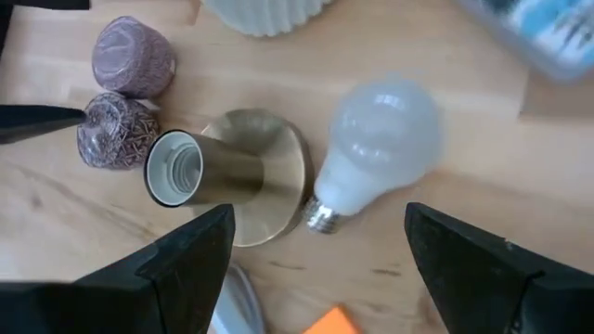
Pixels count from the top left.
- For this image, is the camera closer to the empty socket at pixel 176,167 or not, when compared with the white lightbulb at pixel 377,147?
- no
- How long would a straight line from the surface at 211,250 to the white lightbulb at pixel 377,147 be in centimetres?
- 9.1 cm
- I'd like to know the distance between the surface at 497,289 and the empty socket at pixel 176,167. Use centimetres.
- 14.9 cm
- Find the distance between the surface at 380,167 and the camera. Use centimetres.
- 14.2 cm
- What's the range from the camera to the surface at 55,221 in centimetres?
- 31.0 cm
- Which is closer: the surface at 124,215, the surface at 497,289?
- the surface at 497,289
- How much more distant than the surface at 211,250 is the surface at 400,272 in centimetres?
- 9.3 cm
